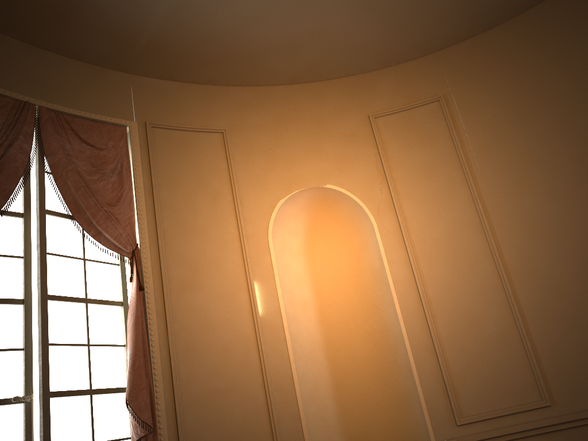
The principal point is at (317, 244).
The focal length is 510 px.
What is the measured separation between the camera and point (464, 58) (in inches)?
188

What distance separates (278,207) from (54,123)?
181cm

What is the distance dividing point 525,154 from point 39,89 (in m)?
3.88

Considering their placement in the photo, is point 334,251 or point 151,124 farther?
point 334,251

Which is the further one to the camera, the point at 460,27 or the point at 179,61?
the point at 460,27

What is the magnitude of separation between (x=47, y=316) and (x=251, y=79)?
271 centimetres

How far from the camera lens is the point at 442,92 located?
15.6 feet

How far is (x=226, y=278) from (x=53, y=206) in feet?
4.35

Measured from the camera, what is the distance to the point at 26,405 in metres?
3.07

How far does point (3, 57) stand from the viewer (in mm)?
3634

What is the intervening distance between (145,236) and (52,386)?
120 cm

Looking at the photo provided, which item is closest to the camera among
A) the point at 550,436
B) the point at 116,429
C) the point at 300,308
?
the point at 116,429

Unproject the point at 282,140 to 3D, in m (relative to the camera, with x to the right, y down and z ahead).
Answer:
(-0.32, -0.94, 4.64)

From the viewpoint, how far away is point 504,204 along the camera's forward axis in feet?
14.1

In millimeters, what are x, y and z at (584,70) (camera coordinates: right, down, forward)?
(2228, -1448, 4245)

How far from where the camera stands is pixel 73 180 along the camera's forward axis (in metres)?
3.62

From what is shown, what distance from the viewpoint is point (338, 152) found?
15.3 ft

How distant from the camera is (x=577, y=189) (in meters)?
4.09

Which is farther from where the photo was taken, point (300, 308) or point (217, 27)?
point (300, 308)

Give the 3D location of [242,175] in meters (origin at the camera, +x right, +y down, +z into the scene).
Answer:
(-0.65, -0.59, 4.40)

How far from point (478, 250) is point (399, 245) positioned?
65cm

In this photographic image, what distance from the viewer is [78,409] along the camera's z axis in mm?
3213

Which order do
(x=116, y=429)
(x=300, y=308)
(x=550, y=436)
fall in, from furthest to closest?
(x=300, y=308) > (x=550, y=436) > (x=116, y=429)
